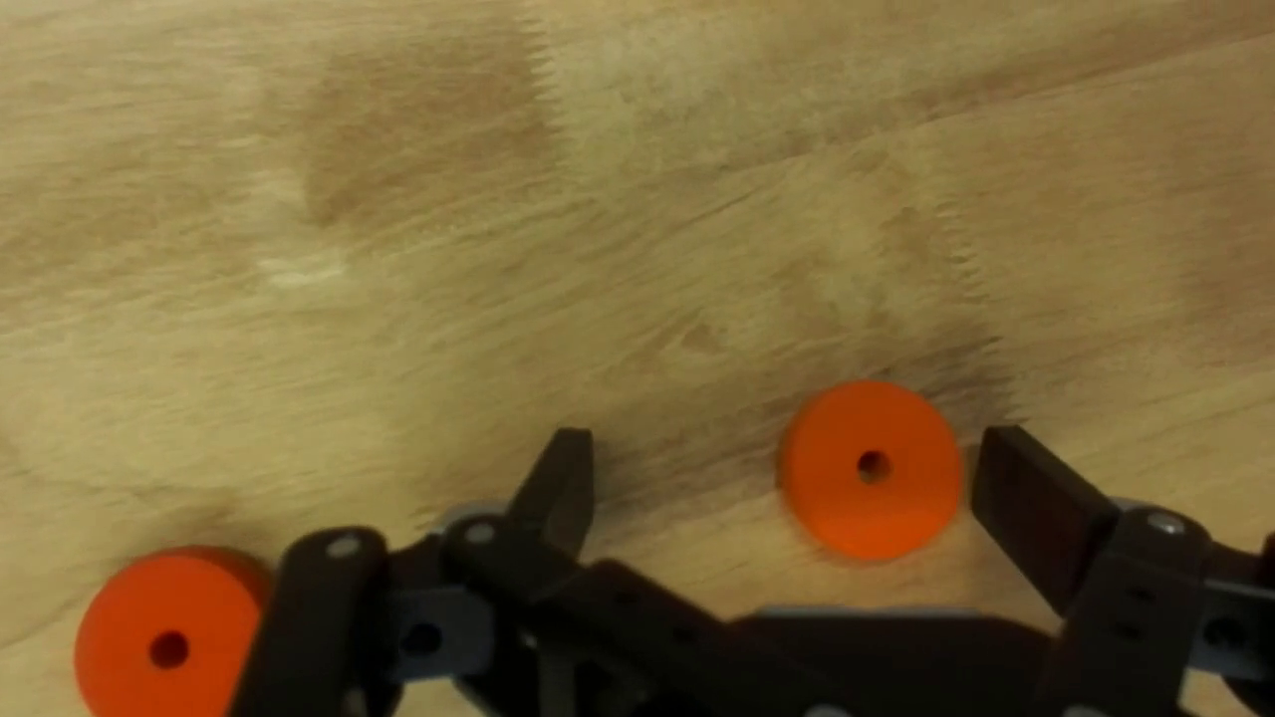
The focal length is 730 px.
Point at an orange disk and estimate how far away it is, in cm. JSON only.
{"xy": [870, 454], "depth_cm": 15.5}
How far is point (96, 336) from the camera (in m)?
0.153
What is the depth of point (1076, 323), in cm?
16.7
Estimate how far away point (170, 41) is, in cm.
16.0
